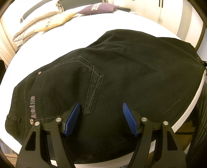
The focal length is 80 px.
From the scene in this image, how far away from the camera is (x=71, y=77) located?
14.7 cm

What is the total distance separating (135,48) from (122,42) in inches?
1.35

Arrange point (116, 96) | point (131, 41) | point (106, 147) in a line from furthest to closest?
point (131, 41), point (116, 96), point (106, 147)

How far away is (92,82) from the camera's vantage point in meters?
0.143

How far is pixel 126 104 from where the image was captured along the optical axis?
10.3 centimetres

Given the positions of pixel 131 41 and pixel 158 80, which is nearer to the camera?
pixel 158 80

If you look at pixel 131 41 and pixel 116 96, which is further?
pixel 131 41

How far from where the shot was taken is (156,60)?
0.491 ft

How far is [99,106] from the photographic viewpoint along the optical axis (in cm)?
12.2

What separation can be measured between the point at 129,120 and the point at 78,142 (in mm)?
84

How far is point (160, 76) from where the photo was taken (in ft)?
0.429

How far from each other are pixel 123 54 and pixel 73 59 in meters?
0.108

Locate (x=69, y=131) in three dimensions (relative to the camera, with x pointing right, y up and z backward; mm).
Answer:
(-32, -46, -67)

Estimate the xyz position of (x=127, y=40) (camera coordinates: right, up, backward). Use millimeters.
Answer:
(70, 116, -180)

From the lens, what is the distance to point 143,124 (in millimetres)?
66

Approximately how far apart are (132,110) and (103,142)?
0.062m

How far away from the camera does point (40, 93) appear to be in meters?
0.140
